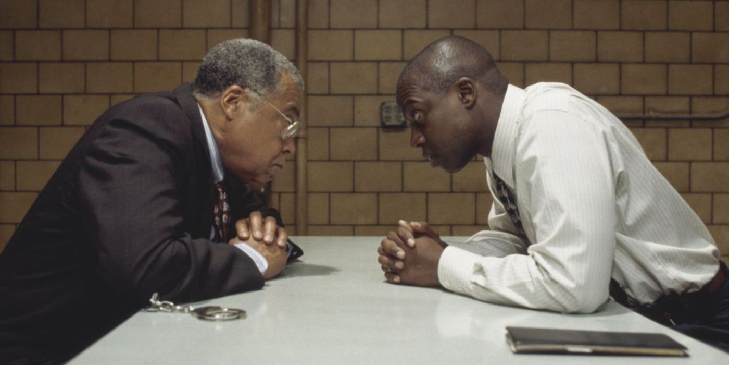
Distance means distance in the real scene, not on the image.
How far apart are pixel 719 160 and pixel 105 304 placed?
3407 millimetres

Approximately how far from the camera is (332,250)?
83.7 inches

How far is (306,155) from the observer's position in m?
3.60

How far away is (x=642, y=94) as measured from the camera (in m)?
3.60

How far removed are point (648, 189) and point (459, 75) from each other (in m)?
0.53

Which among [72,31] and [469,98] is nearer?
[469,98]

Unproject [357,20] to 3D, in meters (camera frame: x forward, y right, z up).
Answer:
(3.58, -0.04, 0.92)

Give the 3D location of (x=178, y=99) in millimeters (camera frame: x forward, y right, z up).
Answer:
(1678, -496, 221)

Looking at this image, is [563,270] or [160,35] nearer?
[563,270]

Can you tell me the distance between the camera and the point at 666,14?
3.59 m

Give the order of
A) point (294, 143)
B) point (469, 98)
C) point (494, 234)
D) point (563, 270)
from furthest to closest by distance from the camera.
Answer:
point (294, 143)
point (494, 234)
point (469, 98)
point (563, 270)

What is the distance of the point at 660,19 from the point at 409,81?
259cm

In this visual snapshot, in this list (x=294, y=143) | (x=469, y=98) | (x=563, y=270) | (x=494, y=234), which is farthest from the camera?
(x=294, y=143)

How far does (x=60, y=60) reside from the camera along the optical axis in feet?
11.8

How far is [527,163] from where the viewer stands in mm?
1357

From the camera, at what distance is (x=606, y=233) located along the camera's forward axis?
49.3 inches

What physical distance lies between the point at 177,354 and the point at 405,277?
70 cm

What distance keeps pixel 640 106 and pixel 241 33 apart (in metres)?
2.32

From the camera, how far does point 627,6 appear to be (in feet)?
11.7

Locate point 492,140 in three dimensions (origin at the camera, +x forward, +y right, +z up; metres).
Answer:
(1.63, 0.33, 0.11)

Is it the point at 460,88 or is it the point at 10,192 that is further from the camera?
the point at 10,192

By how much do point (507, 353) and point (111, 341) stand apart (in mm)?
615

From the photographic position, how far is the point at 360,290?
57.5 inches
